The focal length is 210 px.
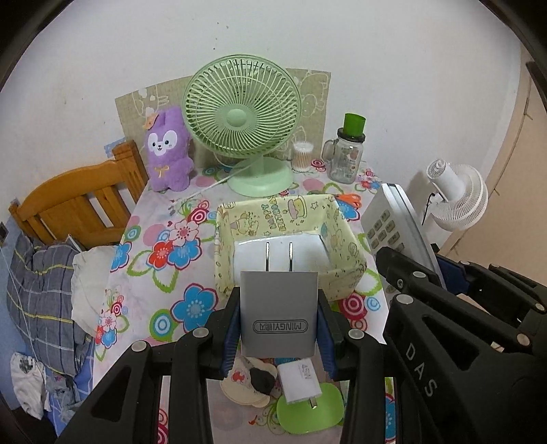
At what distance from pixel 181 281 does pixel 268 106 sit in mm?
333

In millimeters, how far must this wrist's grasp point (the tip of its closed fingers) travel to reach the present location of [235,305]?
41

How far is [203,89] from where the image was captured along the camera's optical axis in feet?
0.865

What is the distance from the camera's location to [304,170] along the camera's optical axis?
1.850 ft

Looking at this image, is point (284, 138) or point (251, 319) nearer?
point (251, 319)

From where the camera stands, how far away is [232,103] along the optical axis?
281 millimetres

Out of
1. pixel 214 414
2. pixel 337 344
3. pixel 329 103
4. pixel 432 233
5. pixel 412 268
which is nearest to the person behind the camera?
pixel 337 344

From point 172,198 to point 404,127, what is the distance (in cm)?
76.5

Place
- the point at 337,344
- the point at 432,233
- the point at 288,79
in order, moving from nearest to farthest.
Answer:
1. the point at 337,344
2. the point at 288,79
3. the point at 432,233

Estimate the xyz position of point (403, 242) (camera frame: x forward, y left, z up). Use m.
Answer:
(0.110, -0.077, -0.002)

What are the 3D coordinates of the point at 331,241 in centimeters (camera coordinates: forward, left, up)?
(35.0, -9.4, -0.5)

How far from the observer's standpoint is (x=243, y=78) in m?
0.250

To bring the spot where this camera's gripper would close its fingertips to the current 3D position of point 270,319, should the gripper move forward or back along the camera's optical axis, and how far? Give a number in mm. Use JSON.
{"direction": "back", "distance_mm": 36}

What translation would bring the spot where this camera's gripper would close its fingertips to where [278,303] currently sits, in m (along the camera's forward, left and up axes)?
(-0.035, -0.002, 0.005)

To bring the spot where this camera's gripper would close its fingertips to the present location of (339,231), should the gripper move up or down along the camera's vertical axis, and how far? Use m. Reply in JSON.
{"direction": "up", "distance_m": 0.047}

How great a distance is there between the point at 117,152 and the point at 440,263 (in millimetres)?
700

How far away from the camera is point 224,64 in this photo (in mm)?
238

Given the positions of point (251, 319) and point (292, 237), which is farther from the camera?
point (292, 237)

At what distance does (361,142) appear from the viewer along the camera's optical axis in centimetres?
43.8

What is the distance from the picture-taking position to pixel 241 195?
0.496 m

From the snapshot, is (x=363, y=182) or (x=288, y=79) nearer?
(x=288, y=79)

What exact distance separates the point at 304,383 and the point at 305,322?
18.7cm

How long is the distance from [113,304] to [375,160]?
850 mm

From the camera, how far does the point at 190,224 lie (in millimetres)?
431

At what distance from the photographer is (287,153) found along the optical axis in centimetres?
59.4

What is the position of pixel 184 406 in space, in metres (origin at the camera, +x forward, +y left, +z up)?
(0.039, 0.025, -0.046)

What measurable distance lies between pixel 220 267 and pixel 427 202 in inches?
29.55
